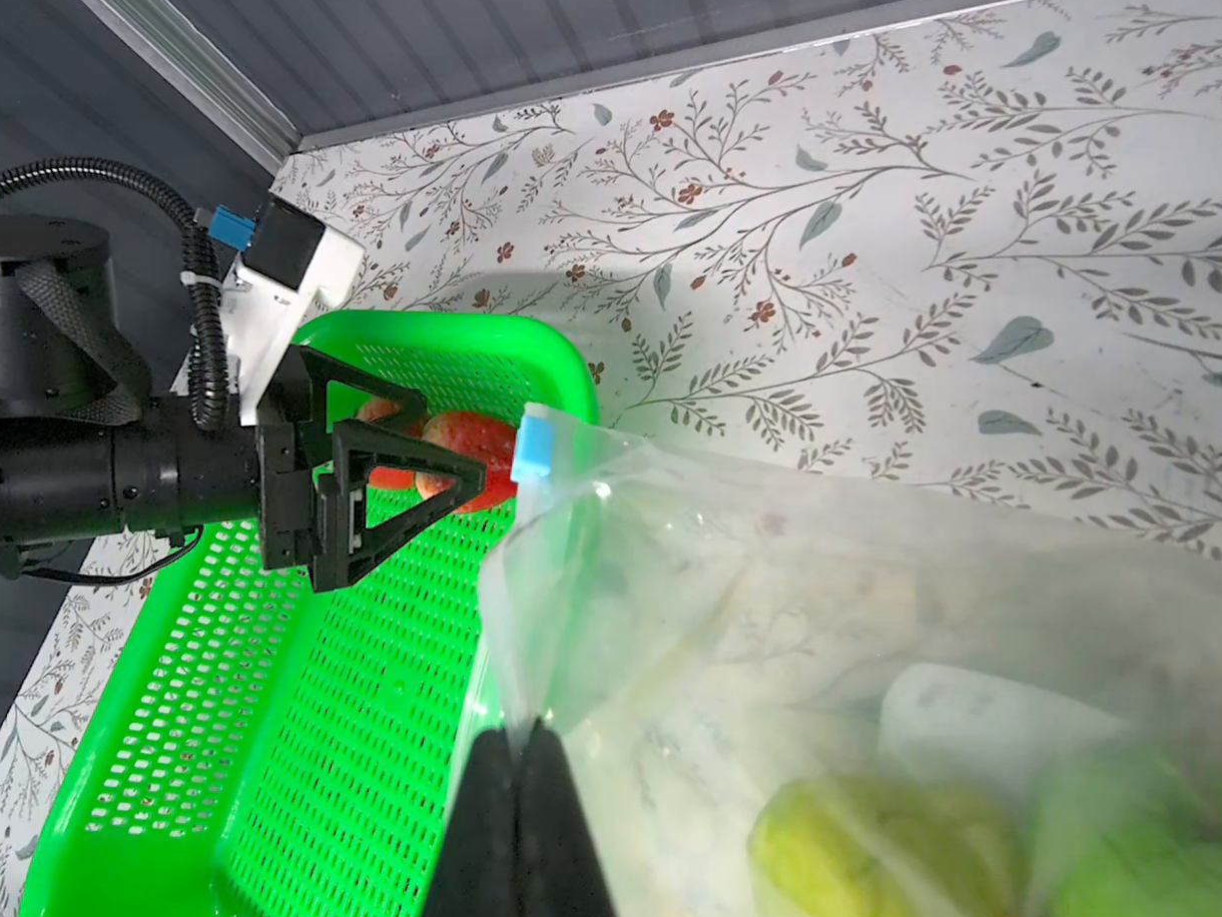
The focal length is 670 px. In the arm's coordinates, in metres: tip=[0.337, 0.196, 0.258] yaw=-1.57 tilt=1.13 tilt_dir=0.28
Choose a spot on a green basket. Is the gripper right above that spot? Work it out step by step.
Green basket: pixel (239, 844)
Where the gripper would land: (819, 829)
Error right in the image ≈ -0.341 m
Error up in the image ≈ 0.002 m
Image right, in the arm's axes = (cos(yaw), sin(yaw)) = (cos(-1.57), sin(-1.57)) = (0.001, -1.000)
Image up, in the arm's axes = (-sin(yaw), cos(yaw)) = (1.000, 0.001)
Move = error right × image right + error up × image up = -0.341 × (0.001, -1.000) + 0.002 × (1.000, 0.001) = (0.002, 0.341) m
New position = tip + move = (0.337, 0.196) + (0.002, 0.341) = (0.339, 0.537) m
Distance to move = √(0.002² + 0.341²) = 0.341 m
Lined up (within 0.02 m)? 0.341 ≥ 0.02, so no
